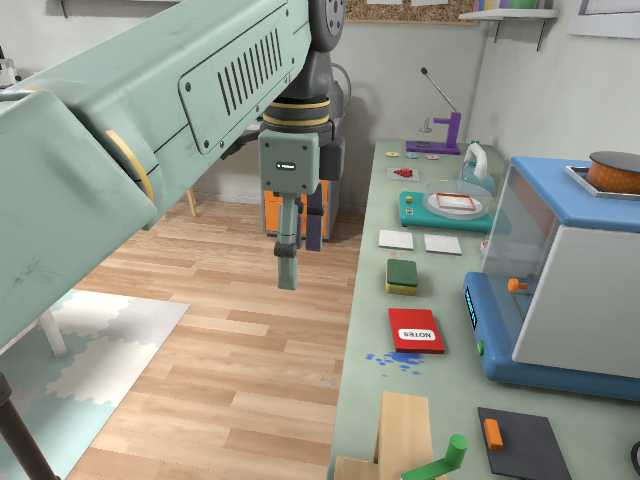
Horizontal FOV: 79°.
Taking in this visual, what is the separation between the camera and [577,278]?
512mm

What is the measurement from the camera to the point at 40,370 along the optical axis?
1.551m

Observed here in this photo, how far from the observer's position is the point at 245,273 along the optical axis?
7.170ft

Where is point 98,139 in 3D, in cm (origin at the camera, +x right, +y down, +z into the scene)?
(-8.4, -3.8, 14.8)

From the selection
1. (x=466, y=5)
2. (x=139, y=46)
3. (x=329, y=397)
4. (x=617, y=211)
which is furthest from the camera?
(x=466, y=5)

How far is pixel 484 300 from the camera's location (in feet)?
2.398

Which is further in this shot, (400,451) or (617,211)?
(617,211)

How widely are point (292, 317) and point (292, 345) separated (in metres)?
0.186

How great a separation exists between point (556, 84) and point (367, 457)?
130.0cm

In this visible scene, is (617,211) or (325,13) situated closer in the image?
(325,13)

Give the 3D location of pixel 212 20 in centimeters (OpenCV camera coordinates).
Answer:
(-5.6, -11.4, 20.2)

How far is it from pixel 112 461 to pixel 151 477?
0.151 metres

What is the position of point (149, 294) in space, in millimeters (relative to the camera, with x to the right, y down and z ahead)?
(-881, 282, 2000)

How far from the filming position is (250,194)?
2.985 meters

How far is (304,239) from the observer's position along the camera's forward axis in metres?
2.528

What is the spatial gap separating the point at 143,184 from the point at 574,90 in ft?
4.398

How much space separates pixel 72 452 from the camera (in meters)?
1.263

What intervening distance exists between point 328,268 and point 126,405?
3.960 feet

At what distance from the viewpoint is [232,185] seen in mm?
2973

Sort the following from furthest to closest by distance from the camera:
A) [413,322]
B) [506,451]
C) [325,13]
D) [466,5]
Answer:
[466,5], [413,322], [506,451], [325,13]

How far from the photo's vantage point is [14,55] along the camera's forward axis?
2.760 m

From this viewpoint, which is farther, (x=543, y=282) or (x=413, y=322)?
(x=413, y=322)

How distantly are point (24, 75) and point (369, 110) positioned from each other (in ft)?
8.261
